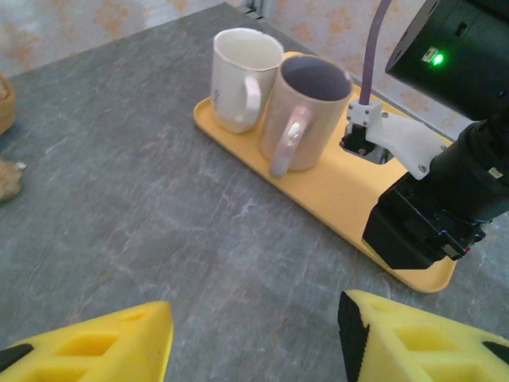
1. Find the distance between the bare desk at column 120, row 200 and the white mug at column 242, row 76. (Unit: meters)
roughly 0.193 m
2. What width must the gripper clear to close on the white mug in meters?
roughly 0.071 m
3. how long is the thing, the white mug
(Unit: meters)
roughly 0.118 m
